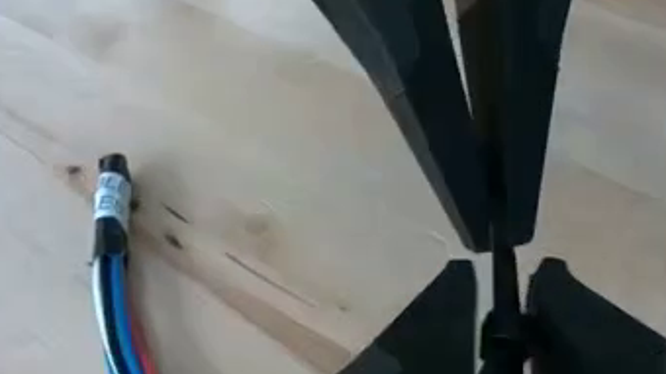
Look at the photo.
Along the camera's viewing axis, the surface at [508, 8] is 111 mm out.
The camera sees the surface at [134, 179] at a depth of 212 mm.
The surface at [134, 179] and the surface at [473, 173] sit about 128 mm from each other.
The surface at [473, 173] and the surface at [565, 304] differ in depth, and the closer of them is the surface at [565, 304].
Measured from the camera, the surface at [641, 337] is 69 mm away.
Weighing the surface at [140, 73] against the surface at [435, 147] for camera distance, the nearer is the surface at [435, 147].
